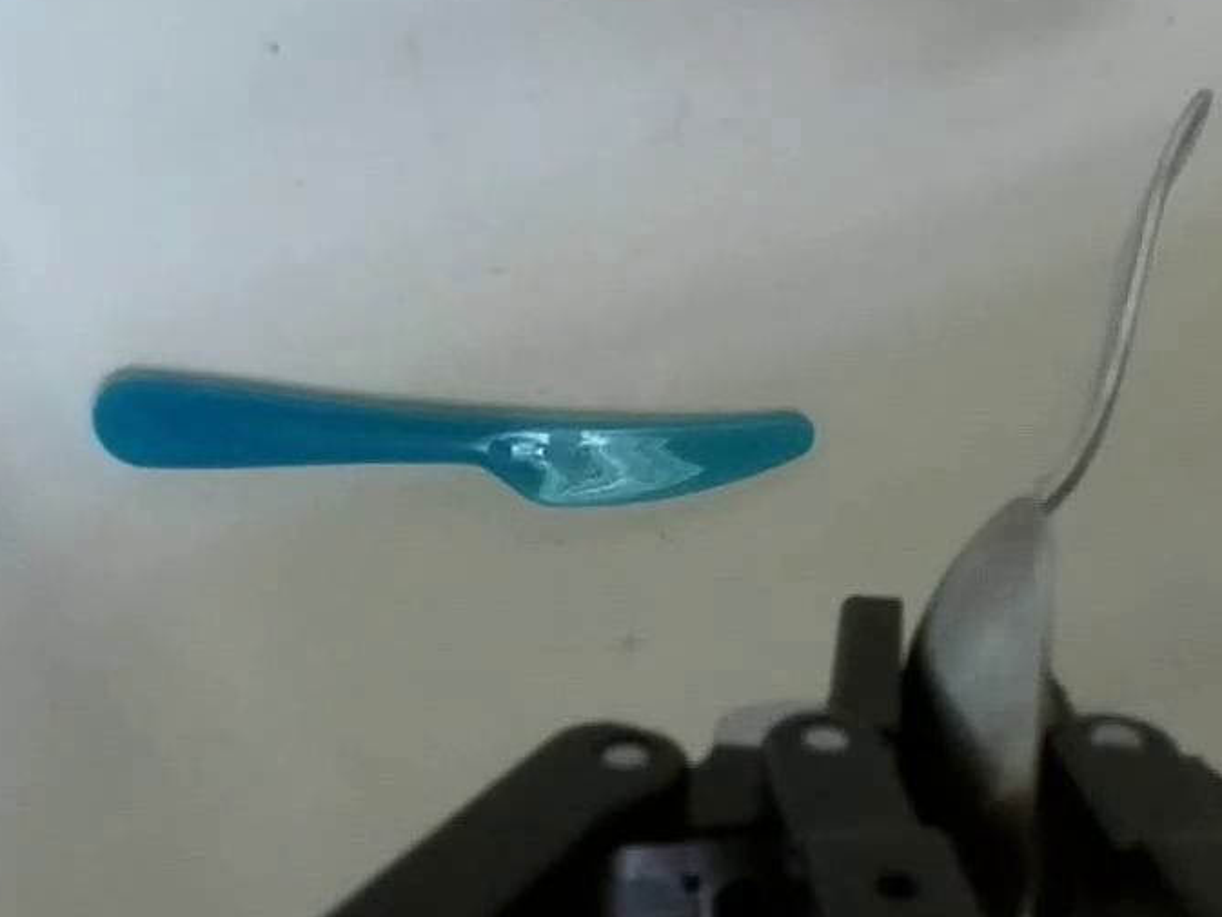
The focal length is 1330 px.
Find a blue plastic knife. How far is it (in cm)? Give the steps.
Position in the image: (442, 429)
Edges: (90, 420), (777, 466)
Span in pixels = sqrt((777 - 90)^2 + (466 - 420)^2) = 689 px
Physical span ≈ 16.8 cm
Distance from the camera = focal length * physical span / span in pixels = 1330 * 16.8 / 689 = 32.4 cm
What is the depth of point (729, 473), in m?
0.336
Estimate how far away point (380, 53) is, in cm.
29.9
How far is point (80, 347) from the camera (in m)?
0.318
